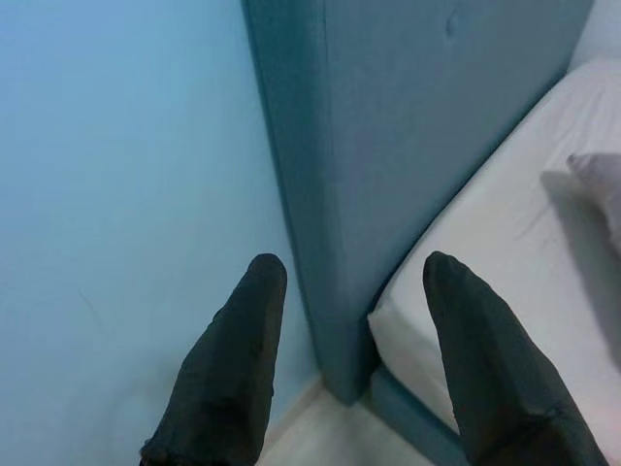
1. Which has the lower depth value, the spot at pixel x=230, y=317 or the spot at pixel x=137, y=178?
the spot at pixel x=230, y=317
2. How much distance separates the camera from the spot at pixel x=440, y=53 in inches? No need to be exact.
roughly 17 inches
3. Tell me which of the spot at pixel x=536, y=121 and the spot at pixel x=158, y=210 sits nearer to the lens.
the spot at pixel x=158, y=210
4. How much distance separates the camera from the spot at pixel x=73, y=389 in inches? No need to be exact.
roughly 15 inches
5. Less than 20 inches between the lens and the spot at pixel x=199, y=143? Write 1 for yes and 0 for no.
1
